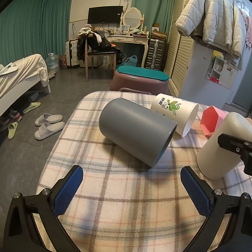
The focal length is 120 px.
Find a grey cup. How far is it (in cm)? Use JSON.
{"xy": [136, 132], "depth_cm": 14.1}
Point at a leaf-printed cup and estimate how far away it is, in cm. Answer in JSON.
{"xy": [174, 114], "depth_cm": 19.5}
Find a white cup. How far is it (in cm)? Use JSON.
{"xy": [215, 158], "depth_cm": 14.0}
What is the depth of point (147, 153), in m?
0.14
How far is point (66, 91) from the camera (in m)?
1.33
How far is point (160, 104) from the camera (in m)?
0.21
